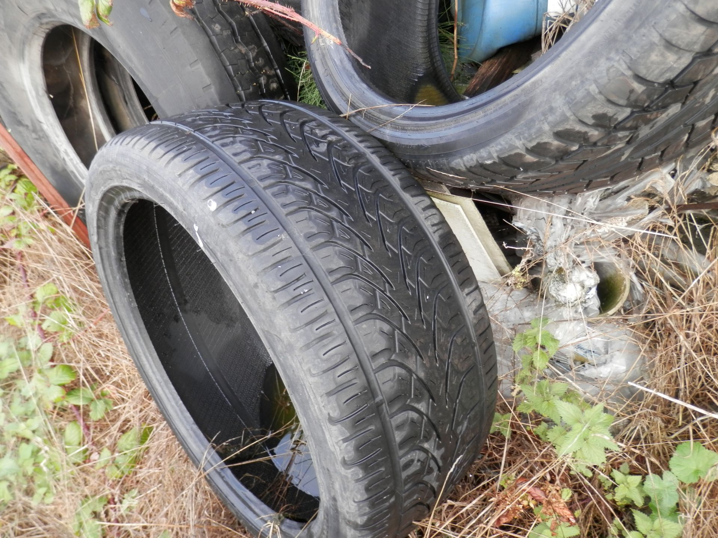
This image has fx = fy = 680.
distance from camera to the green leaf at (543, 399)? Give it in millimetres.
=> That's 1012 mm.
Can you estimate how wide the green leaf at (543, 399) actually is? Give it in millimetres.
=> 55 mm or so.
